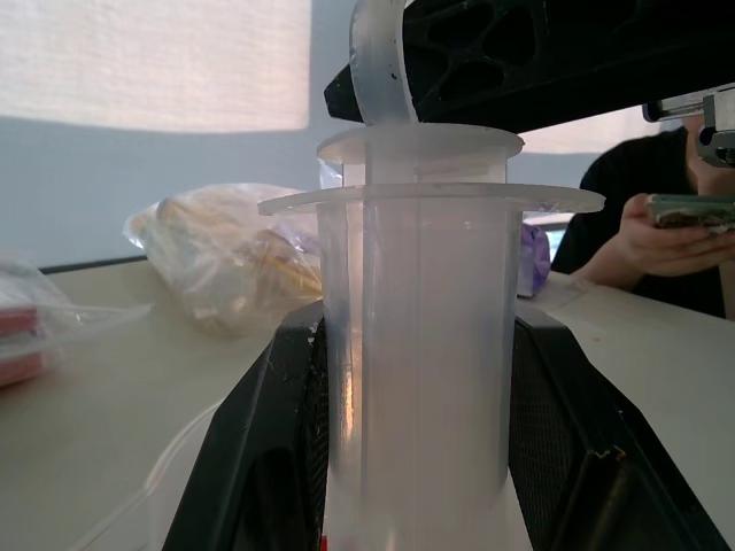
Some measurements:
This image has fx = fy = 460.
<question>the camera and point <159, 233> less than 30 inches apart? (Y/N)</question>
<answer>Y</answer>
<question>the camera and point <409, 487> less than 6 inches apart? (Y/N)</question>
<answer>Y</answer>
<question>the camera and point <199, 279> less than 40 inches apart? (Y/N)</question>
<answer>Y</answer>
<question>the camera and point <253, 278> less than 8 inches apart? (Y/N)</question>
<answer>N</answer>
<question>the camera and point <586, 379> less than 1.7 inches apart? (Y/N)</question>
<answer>N</answer>
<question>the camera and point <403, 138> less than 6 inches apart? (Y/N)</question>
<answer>Y</answer>
